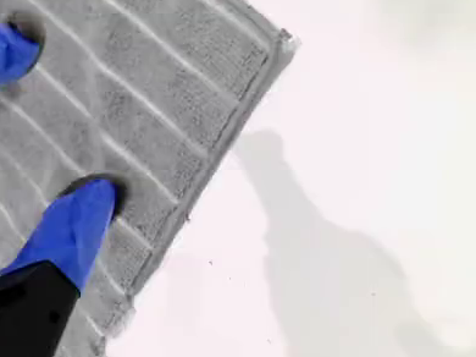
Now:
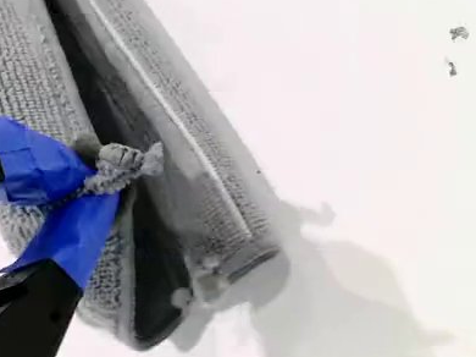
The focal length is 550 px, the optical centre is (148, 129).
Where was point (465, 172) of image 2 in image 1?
[195, 272]
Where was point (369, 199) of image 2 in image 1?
[151, 295]
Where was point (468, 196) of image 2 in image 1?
[199, 286]
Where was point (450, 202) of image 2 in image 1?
[192, 291]
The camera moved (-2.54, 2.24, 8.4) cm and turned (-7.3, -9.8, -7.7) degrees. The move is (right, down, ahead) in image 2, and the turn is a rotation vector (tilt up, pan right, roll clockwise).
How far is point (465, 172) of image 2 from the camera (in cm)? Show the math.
Same point in image 1: (195, 272)
Lens distortion: small
With the camera's turn undone = (195, 272) rotated by (7.3, 9.8, 7.7) degrees = (274, 213)
Parallax in x = 274 - 465 = -191 px
Pixels from centre = 274 - 148 = 126 px
Depth = (focal length · move right - pixels from centre · move ahead) / parallax = (550 · (-2.54) - 126 · 8.4) / (-191) = (-1397 - 1058.4) / (-191) = -2455.4 / (-191) = 12.9 cm
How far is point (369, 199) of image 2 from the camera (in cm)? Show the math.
Same point in image 1: (151, 295)
Lens distortion: small
With the camera's turn undone = (151, 295) rotated by (7.3, 9.8, 7.7) degrees = (227, 228)
Parallax in x = 227 - 369 = -142 px
Pixels from centre = 227 - 148 = 79 px
Depth = (focal length · move right - pixels from centre · move ahead) / parallax = (550 · (-2.54) - 79 · 8.4) / (-142) = (-1397 - 663.6) / (-142) = -2060.6 / (-142) = 14.5 cm
